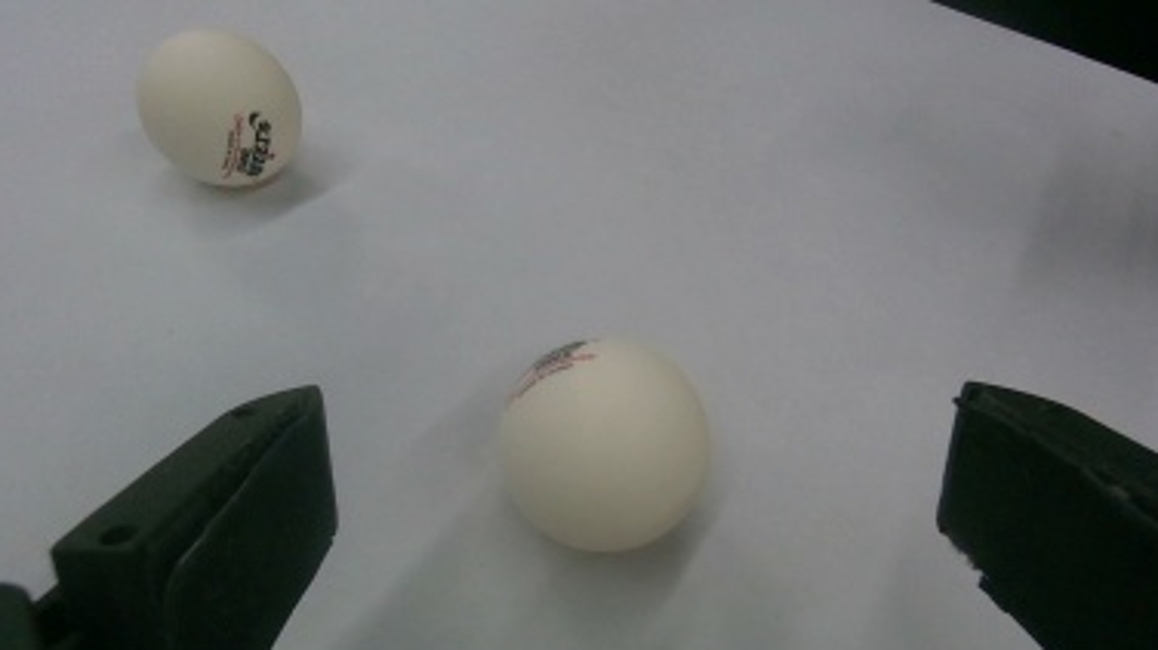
The white ball @ (x=605, y=438) is at a depth of eleven centimetres.
The white ball @ (x=605, y=438) has a width of four centimetres.
